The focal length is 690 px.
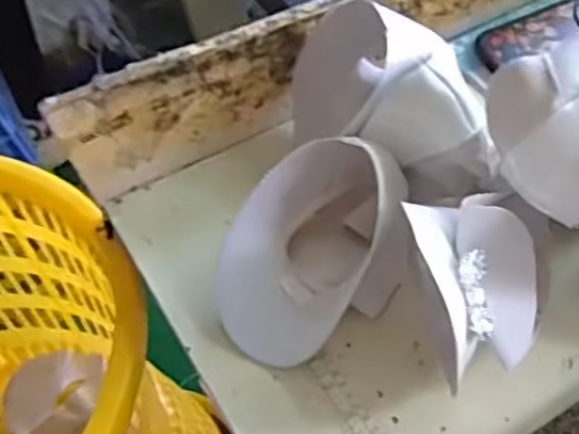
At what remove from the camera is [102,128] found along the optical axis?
1.869ft

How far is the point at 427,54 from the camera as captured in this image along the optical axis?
46.5 cm

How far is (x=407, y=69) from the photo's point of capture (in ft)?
1.537

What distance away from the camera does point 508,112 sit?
0.403m

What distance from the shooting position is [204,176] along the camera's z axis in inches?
24.13

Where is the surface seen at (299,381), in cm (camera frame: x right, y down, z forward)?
(0.9, 11.0, 46.8)

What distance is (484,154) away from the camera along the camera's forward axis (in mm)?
459

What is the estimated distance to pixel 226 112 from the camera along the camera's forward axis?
606 millimetres

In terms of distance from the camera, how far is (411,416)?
434 millimetres

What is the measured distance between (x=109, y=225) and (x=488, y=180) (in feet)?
1.030

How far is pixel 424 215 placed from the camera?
16.15 inches

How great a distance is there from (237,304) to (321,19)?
0.784 ft

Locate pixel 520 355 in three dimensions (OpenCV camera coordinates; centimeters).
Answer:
(14.4, 8.6, 40.9)

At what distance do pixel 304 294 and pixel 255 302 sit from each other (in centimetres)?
3.4

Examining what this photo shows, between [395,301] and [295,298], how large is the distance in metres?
0.069

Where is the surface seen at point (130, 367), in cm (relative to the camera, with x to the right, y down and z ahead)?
(-10.9, 11.2, 54.9)

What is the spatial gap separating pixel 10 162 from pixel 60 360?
0.226 meters
